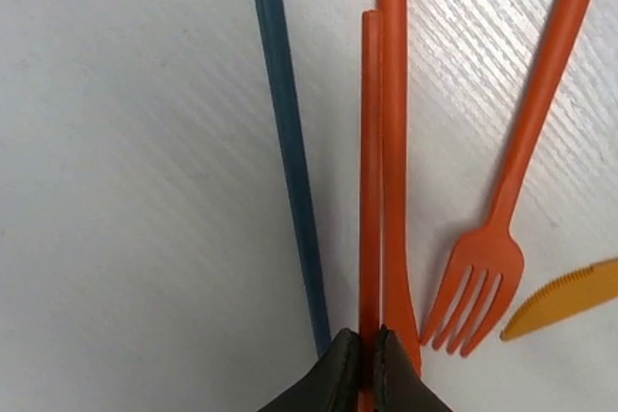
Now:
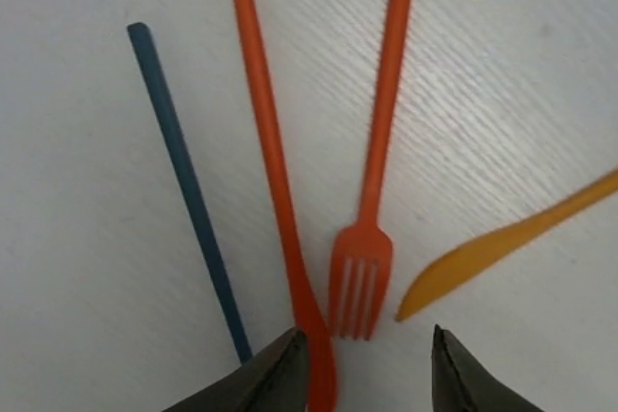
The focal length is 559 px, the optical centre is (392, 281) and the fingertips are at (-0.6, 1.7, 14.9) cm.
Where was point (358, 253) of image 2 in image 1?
[481, 264]
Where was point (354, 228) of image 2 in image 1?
[481, 232]
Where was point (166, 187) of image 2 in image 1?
[252, 143]
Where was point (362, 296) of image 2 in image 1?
[475, 312]
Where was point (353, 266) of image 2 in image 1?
[471, 277]
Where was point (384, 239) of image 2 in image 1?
[515, 251]
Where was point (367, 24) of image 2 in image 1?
out of view
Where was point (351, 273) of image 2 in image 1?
[467, 285]
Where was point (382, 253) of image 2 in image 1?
[511, 268]
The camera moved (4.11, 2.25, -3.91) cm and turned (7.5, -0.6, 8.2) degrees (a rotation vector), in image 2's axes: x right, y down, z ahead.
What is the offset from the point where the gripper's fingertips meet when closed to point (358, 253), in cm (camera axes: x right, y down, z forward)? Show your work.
In image 1: (481, 264)
Lens distortion: small
With the camera's turn undone = (481, 264) rotated by (-7.5, 0.6, -8.2) degrees = (489, 324)
Shift in x = 489 - 358 = 131 px
Pixels from centre = 489 - 392 = 97 px
Depth = (focal length × move right - pixels from centre × move ahead) / shift = (559 × 4.11 - 97 × (-3.91)) / 131 = (2297.49 - (-379.27)) / 131 = 2676.76 / 131 = 20.4 cm
Right of the camera = (x - centre x) × depth / focal length = (358 - 392) × 20.4 / 559 = -1.2 cm
Down from the camera = (y - centre y) × depth / focal length = (253 - 281) × 20.4 / 559 = -1.0 cm
From the fingertips = (right, down, depth) - fingertips = (-1.2, -1.0, 20.4) - (-0.6, 1.7, 14.9) = (-0.6, -2.7, 5.5) cm
Would the fingertips close on that exact spot? no
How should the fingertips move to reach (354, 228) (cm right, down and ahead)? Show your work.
In image 1: (481, 232)
Lens distortion: small
With the camera's turn undone = (481, 232) rotated by (-7.5, 0.6, -8.2) degrees = (484, 292)
Shift in x = 484 - 354 = 130 px
Pixels from centre = 484 - 392 = 92 px
Depth = (focal length × move right - pixels from centre × move ahead) / shift = (559 × 4.11 - 92 × (-3.91)) / 130 = (2297.49 - (-359.72)) / 130 = 2657.21 / 130 = 20.4 cm
Right of the camera = (x - centre x) × depth / focal length = (354 - 392) × 20.4 / 559 = -1.4 cm
Down from the camera = (y - centre y) × depth / focal length = (228 - 281) × 20.4 / 559 = -1.9 cm
From the fingertips = (right, down, depth) - fingertips = (-1.4, -1.9, 20.4) - (-0.6, 1.7, 14.9) = (-0.8, -3.6, 5.5) cm
Would the fingertips close on that exact spot? no
